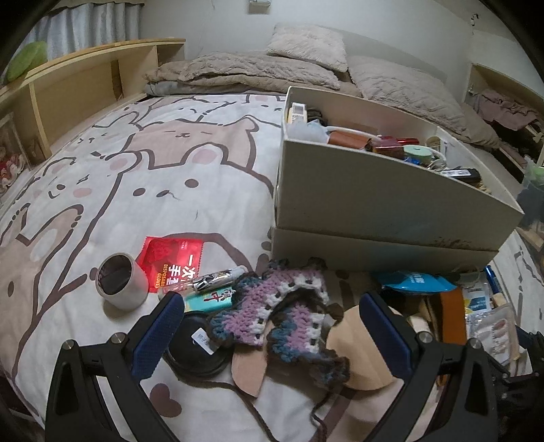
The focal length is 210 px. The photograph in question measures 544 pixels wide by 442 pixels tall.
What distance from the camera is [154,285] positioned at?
0.529ft

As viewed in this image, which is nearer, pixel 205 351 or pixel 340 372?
pixel 340 372

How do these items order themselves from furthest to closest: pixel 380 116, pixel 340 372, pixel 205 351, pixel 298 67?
pixel 298 67 → pixel 380 116 → pixel 205 351 → pixel 340 372

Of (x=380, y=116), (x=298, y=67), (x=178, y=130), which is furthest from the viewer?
(x=298, y=67)

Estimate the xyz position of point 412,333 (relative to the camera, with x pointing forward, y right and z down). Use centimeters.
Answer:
(6.4, 5.9, 4.1)

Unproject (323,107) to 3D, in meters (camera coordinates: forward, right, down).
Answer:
(0.297, 0.090, -0.211)

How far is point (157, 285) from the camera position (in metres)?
0.16

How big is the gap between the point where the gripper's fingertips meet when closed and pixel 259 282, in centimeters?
1.9

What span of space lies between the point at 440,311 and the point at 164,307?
0.21 metres

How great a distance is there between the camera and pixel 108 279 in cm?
13.6

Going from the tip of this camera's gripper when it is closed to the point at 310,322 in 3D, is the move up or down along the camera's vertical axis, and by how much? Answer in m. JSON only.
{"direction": "down", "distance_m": 0.026}

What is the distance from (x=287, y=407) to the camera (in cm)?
10.4

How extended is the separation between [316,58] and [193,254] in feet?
3.24

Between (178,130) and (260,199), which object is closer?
(260,199)

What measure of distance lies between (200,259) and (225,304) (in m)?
0.06

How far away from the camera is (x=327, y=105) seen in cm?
29.4

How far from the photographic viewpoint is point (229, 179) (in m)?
0.28

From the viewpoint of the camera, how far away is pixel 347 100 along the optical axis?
0.28 metres

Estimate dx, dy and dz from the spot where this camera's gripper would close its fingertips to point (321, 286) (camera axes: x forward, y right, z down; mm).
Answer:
(8, 36, 2)

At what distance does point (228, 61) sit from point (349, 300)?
90.6 cm

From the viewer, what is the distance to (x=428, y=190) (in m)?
0.11

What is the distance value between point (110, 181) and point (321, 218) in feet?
1.08

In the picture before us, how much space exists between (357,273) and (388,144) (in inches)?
7.05

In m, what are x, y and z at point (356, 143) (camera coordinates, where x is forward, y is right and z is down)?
(0.208, 0.098, -0.103)

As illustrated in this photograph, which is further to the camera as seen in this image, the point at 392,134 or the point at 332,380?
the point at 392,134

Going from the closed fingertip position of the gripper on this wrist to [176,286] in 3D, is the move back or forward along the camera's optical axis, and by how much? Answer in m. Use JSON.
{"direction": "forward", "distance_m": 0.028}

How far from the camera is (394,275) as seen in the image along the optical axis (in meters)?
0.16
